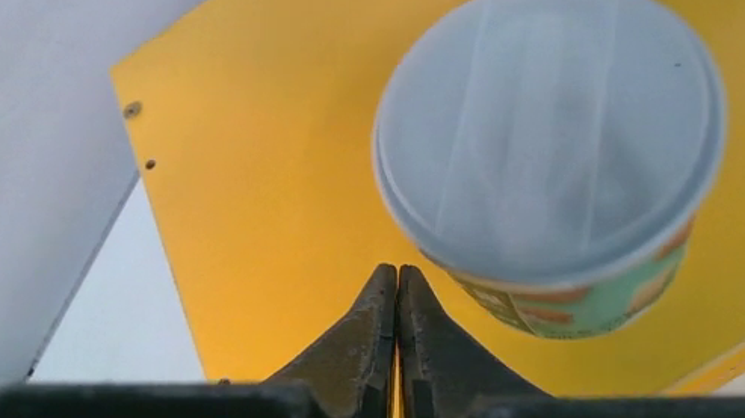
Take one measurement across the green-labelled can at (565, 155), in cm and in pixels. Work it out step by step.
Real size ≈ 6.5 cm
Opposite edges: (389, 85), (697, 209)
Apparent size = sqrt((697 - 389)^2 + (209 - 85)^2) = 332 px
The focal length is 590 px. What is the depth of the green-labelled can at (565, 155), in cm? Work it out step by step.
Distance = focal length * real size / apparent size = 590 * 6.5 / 332 = 11.6 cm
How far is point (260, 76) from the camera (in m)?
0.242
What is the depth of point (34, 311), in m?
0.735
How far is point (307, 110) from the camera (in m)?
0.226
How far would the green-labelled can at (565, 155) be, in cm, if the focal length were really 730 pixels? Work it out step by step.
Distance = focal length * real size / apparent size = 730 * 6.5 / 332 = 14.3 cm
